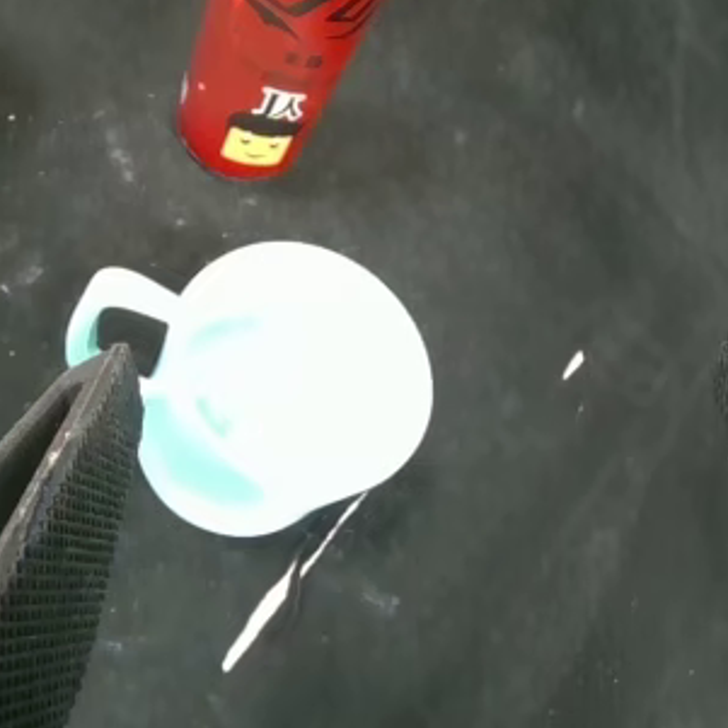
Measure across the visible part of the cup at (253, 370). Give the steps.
Actual size ≈ 7.4 cm
Edges: (207, 268), (317, 507)
Apparent size = √((317 − 207)² + (507 − 268)²) = 263 px
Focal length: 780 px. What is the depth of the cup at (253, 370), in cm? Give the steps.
Distance from the camera = focal length × actual size ÷ apparent size = 780 × 7.4 ÷ 263 = 21.9 cm
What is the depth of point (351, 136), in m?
0.389
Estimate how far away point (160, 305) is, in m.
0.215
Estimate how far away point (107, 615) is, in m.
0.267
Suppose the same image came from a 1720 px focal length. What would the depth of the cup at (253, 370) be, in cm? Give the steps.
Distance from the camera = focal length × actual size ÷ apparent size = 1720 × 7.4 ÷ 263 = 48.4 cm
